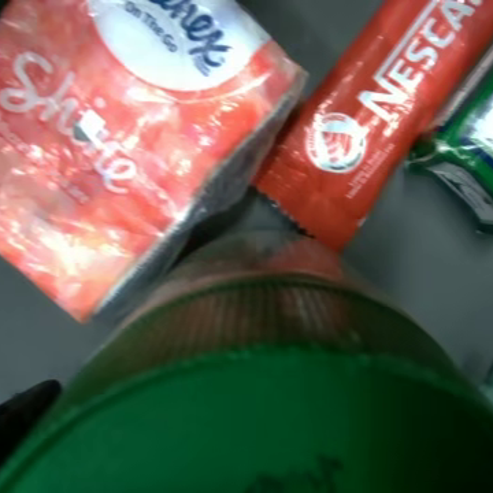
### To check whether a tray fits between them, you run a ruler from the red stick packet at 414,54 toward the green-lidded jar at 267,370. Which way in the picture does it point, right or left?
Left

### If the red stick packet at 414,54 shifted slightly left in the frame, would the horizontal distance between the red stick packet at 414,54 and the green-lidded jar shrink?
Yes

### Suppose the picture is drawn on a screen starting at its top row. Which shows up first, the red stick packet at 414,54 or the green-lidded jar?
The red stick packet

